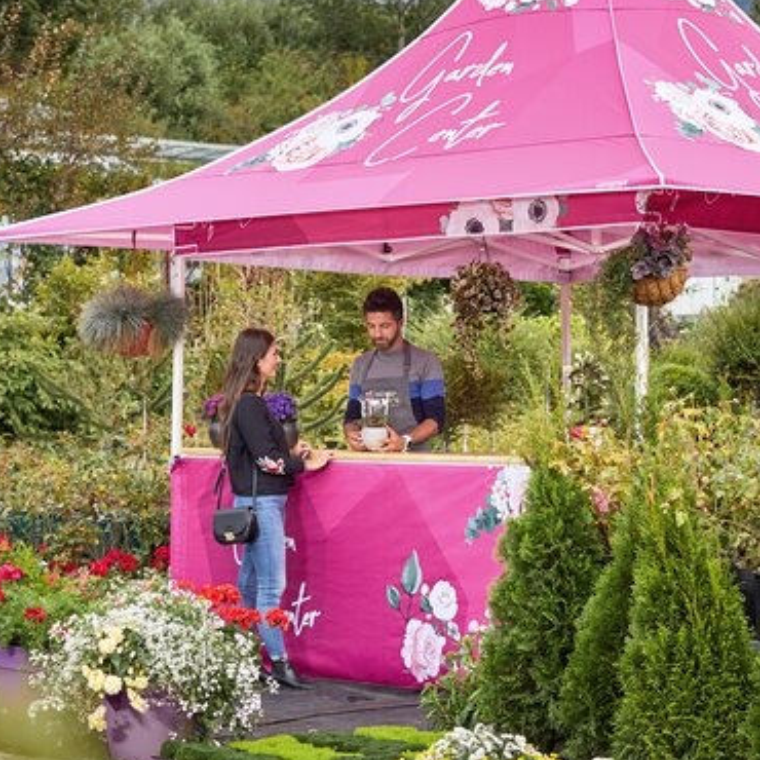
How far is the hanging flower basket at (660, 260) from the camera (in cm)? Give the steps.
Edges: (660, 222), (660, 308)
Real size ≈ 36.7 cm
Size in pixels = 308 − 222 = 86 px
Focal length ≈ 2030 px
Depth = focal length × real size ÷ size in pixels = 2030 × 36.7 ÷ 86 = 866.3 cm
